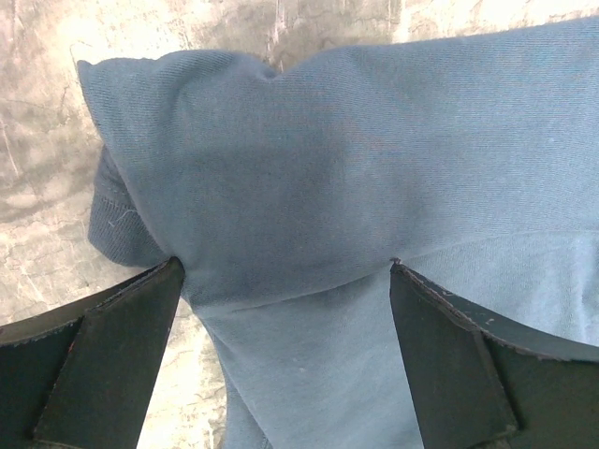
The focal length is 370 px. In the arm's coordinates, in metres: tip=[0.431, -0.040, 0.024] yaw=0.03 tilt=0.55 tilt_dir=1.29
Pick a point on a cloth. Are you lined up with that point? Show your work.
Cloth: pixel (309, 159)
Spot straight below the gripper: (283, 269)
Gap right in the image ≈ 0.010 m
Gap up in the image ≈ 0.045 m
Image right, in the arm's axes = (cos(yaw), sin(yaw)) = (cos(0.03), sin(0.03)) = (1.000, 0.030)
Image up, in the arm's axes = (-sin(yaw), cos(yaw)) = (-0.030, 1.000)
Move = gap right × image right + gap up × image up = 0.010 × (1.000, 0.030) + 0.045 × (-0.030, 1.000) = (0.009, 0.045) m
Goal = tip + move = (0.431, -0.040) + (0.009, 0.045) = (0.440, 0.005) m
Length of the move = √(0.009² + 0.045²) = 0.046 m
Lined up (within 0.02 m)? 0.046 ≥ 0.02, so no
